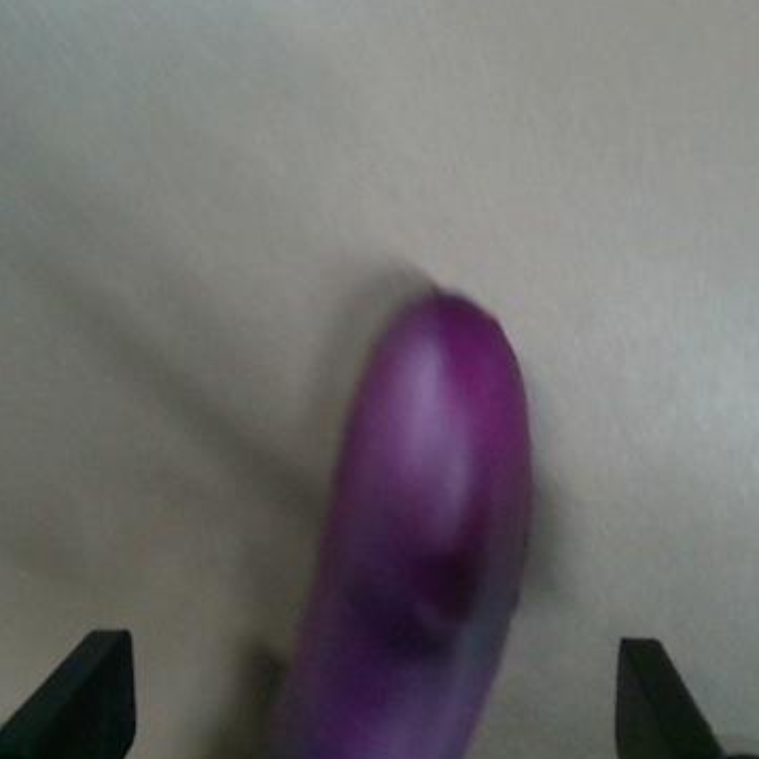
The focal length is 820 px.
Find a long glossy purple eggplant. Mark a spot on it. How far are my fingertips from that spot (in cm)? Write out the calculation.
Where the fingertips would meet: at (376, 684), depth ≈ 16.4 cm
Long glossy purple eggplant: at (391, 671), depth ≈ 14.4 cm
Forward = object depth - fingertip depth = 14.4 - 16.4 = -2.0 cm
Right of the fingertips ≈ 0.4 cm
Down from the fingertips ≈ -1.0 cm
Straight-line distance = sqrt(forward^2 + right^2 + down^2) = sqrt((-2.0)^2 + 0.4^2 + (-1.0)^2) = 2.3 cm
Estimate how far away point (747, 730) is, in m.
0.191
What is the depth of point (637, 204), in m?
0.172
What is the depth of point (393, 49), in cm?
16.6
